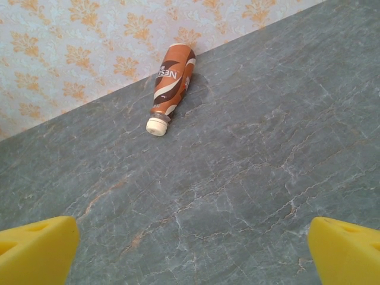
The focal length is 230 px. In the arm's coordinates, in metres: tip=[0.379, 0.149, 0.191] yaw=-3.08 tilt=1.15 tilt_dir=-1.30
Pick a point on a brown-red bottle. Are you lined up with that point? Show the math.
Brown-red bottle: at (171, 80)
Where the gripper would land, going straight down: (269, 278)
Gap right in the image ≈ -0.093 m
Gap up in the image ≈ 0.278 m
Image right, in the arm's axes = (cos(yaw), sin(yaw)) = (cos(-3.08), sin(-3.08)) = (-0.998, -0.062)
Image up, in the arm's axes = (-sin(yaw), cos(yaw)) = (0.062, -0.998)
Move = gap right × image right + gap up × image up = -0.093 × (-0.998, -0.062) + 0.278 × (0.062, -0.998) = (0.110, -0.272) m
Goal = tip + move = (0.379, 0.149) + (0.110, -0.272) = (0.489, -0.123) m
Length of the move = √(0.110² + (-0.272)²) = 0.293 m
Lined up (within 0.02 m)? 0.293 ≥ 0.02, so no
